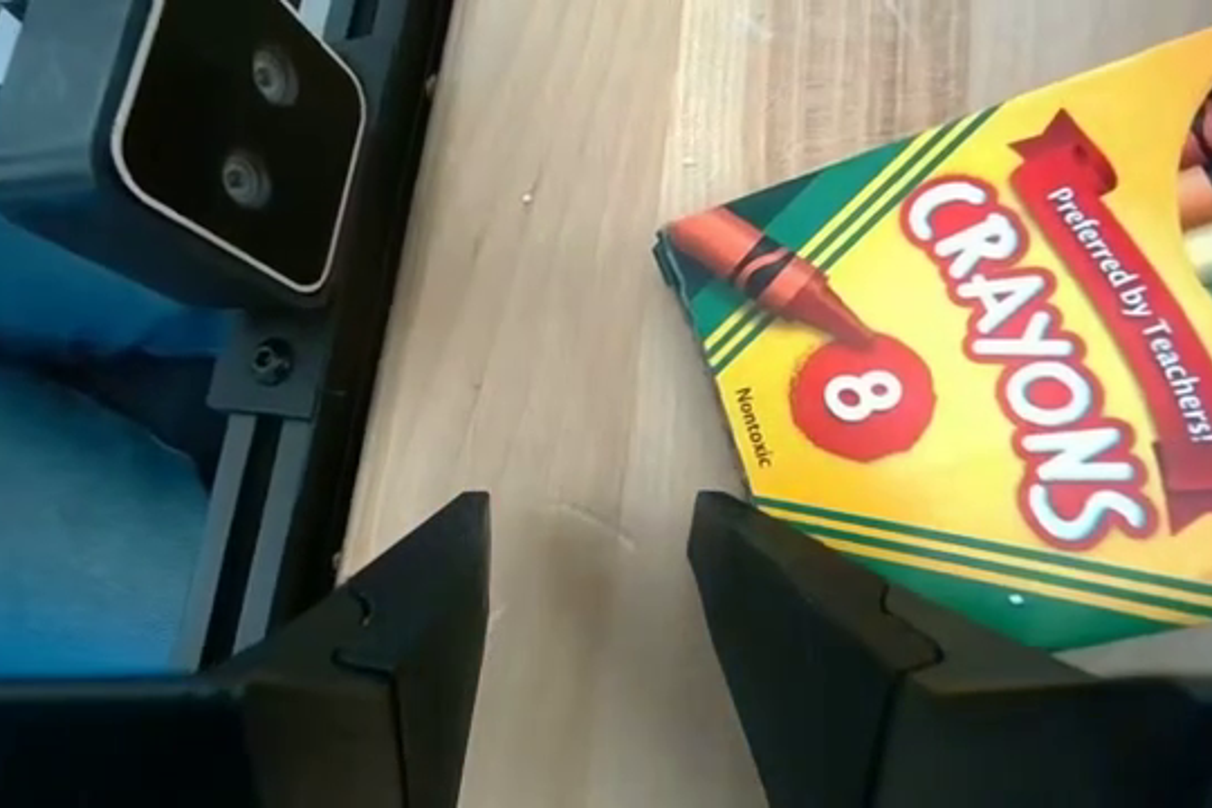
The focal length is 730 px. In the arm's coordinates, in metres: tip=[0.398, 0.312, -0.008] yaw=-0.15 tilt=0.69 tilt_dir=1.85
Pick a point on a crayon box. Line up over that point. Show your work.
Crayon box: at (977, 349)
Spot straight below the gripper: (612, 527)
Offset right in the image ≈ 0.050 m
Offset up in the image ≈ 0.019 m
Image right, in the arm's axes = (cos(yaw), sin(yaw)) = (cos(-0.15), sin(-0.15)) = (0.989, -0.149)
Image up, in the arm's axes = (-sin(yaw), cos(yaw)) = (0.149, 0.989)
Move = offset right × image right + offset up × image up = 0.050 × (0.989, -0.149) + 0.019 × (0.149, 0.989) = (0.052, 0.011) m
Target = tip + move = (0.398, 0.312) + (0.052, 0.011) = (0.450, 0.323) m
Length of the move = √(0.052² + 0.011²) = 0.053 m
Lined up already (within 0.02 m)? 0.053 ≥ 0.02, so no
